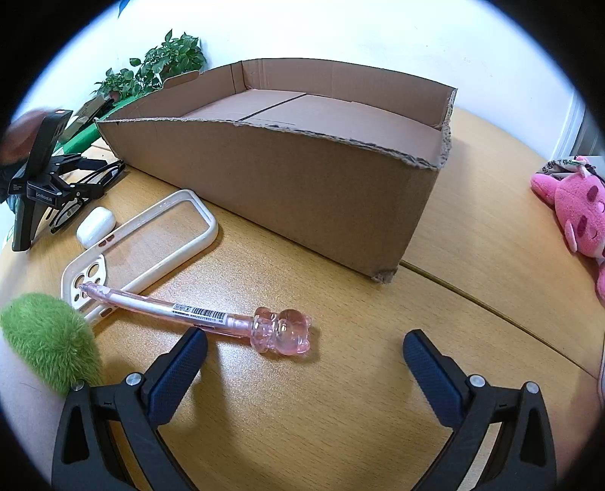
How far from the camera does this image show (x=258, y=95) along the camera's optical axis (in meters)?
0.376

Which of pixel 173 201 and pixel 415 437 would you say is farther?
pixel 173 201

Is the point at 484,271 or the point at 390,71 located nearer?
the point at 484,271

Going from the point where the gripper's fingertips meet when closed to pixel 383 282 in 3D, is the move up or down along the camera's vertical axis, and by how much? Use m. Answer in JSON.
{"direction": "up", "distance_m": 0.024}

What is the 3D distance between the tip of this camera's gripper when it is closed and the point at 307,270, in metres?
0.033

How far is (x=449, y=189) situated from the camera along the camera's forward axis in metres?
0.201

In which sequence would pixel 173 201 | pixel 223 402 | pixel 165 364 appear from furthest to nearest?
1. pixel 173 201
2. pixel 223 402
3. pixel 165 364

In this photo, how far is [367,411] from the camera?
9.4 centimetres

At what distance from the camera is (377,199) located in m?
0.090

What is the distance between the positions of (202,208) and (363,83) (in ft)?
1.126

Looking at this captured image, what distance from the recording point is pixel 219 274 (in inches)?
5.52

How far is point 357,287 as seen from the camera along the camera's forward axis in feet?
0.444

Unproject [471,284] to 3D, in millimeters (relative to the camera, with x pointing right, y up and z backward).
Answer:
(120, -16, -134)

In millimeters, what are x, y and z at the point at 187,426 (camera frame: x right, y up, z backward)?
(-61, -87, -87)

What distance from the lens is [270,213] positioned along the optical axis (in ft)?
0.462

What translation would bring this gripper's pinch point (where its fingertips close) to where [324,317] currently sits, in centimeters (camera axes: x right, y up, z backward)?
(1.0, 0.6, 0.5)

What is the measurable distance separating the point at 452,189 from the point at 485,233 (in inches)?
2.49

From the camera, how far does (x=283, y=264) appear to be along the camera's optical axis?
145 mm

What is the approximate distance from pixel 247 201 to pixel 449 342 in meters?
0.153

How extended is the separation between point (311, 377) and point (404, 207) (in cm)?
8.9

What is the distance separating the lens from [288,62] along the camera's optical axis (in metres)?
0.323

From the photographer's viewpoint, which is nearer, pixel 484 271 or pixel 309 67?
pixel 484 271

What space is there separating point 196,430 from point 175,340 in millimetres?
53

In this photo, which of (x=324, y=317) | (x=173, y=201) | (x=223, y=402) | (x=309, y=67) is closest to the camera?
(x=223, y=402)

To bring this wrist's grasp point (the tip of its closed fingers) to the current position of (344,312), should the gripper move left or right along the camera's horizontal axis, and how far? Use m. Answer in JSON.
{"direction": "right", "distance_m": 0.021}

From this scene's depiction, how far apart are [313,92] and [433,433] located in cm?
49.8

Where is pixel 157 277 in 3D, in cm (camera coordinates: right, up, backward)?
(-10.1, -1.1, -13.6)
